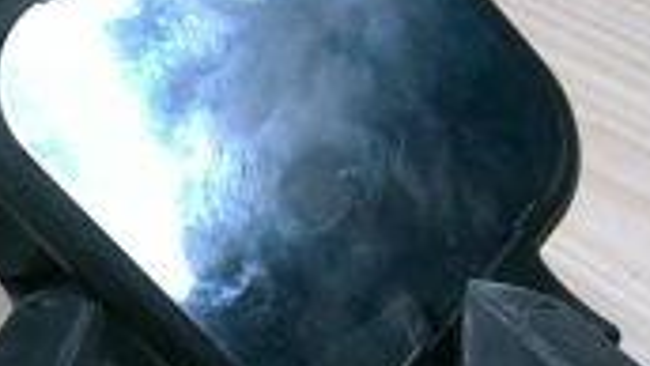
The distance from the camera to the point at <610, 103> is 26 centimeters.
The actual distance between the point at <236, 311> and the point at <644, 318> is close to 14 centimeters.
From the point at <459, 296> to the point at <54, 32> it is 7 centimeters.
The scene depth at the point at <243, 156> is 13 centimeters.
